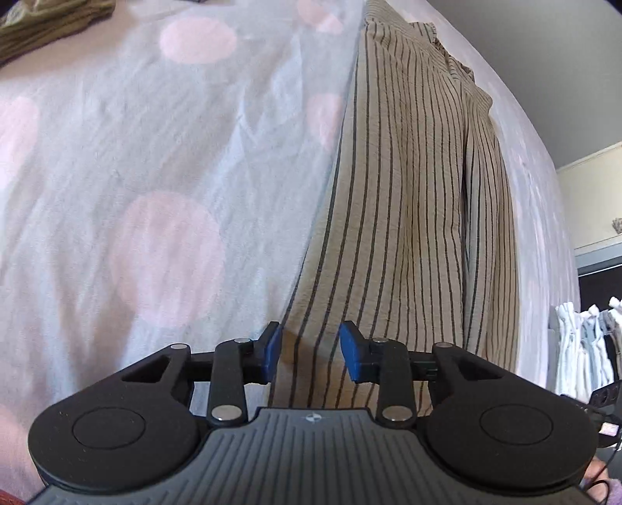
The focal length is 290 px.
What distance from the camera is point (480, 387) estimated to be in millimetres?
66

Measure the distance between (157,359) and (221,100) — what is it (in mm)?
186

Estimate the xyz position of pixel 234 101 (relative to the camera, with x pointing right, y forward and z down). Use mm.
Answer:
(-61, 192, -123)

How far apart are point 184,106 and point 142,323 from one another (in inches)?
5.87

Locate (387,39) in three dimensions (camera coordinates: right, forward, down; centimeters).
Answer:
(10.4, 30.7, -31.1)

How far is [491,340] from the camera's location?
0.286 metres

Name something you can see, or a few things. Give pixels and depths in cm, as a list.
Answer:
- bedsheet [156, 175]: 15.4 cm

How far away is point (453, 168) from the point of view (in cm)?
30.4

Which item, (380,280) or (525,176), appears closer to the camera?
(380,280)

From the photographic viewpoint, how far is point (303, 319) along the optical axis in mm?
174

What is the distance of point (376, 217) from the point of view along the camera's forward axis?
211 mm

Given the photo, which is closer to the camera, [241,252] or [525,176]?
[241,252]

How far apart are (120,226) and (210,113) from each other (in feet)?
0.338

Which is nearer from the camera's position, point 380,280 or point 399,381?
point 399,381

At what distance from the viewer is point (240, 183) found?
7.17 inches

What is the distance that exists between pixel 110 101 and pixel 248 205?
13.2 cm

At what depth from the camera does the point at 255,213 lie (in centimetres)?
18.4

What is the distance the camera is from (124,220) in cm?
14.0
